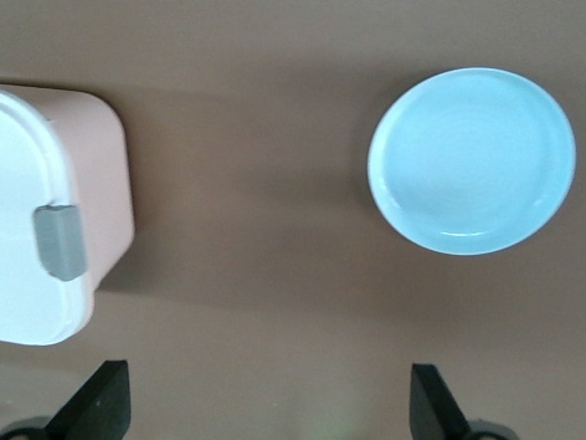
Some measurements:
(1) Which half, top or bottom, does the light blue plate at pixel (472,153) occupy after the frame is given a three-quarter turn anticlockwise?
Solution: bottom
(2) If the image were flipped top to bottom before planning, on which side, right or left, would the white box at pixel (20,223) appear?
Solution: left
